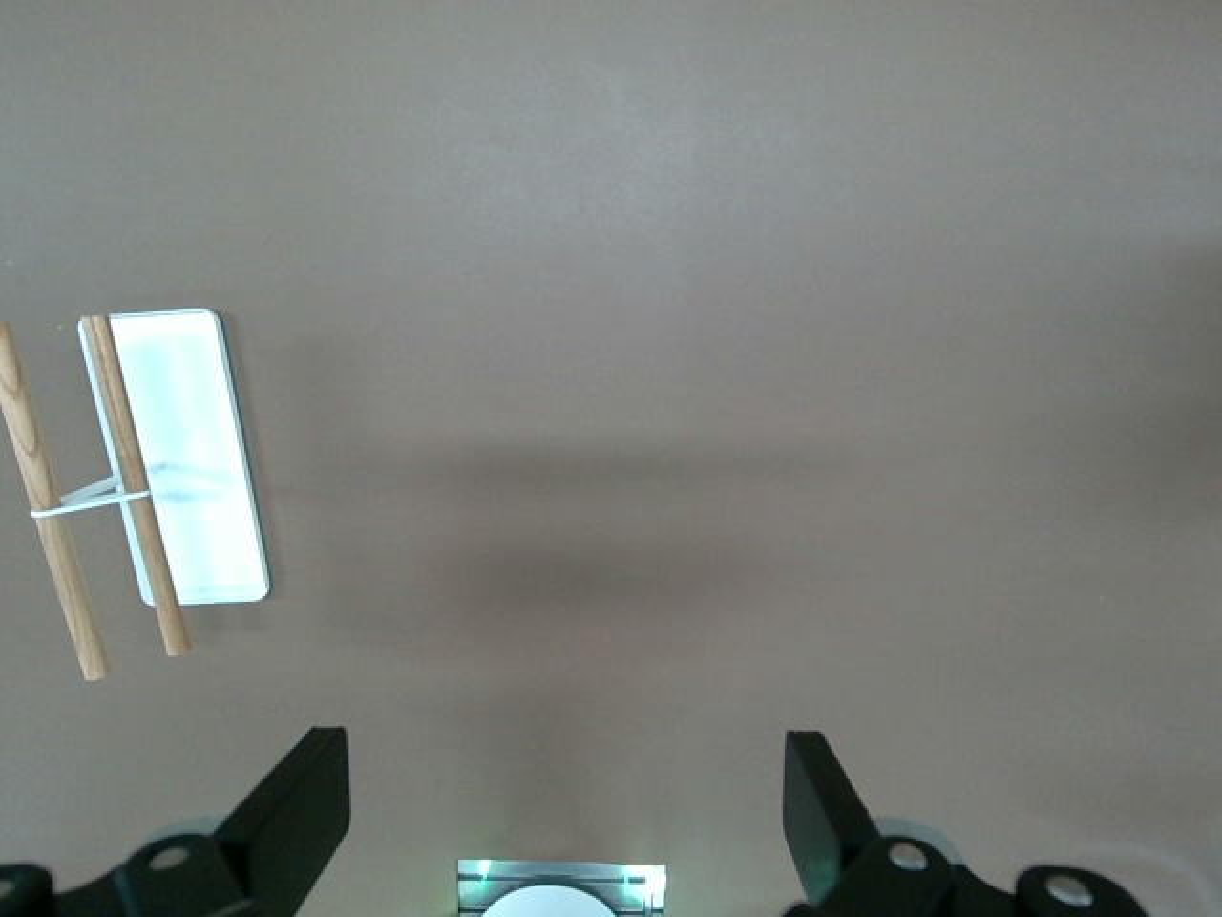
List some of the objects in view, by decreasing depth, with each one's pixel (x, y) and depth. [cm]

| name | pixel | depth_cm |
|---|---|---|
| white rectangular tray | [186, 417] | 58.2 |
| wooden dowel tongs | [23, 428] | 45.2 |

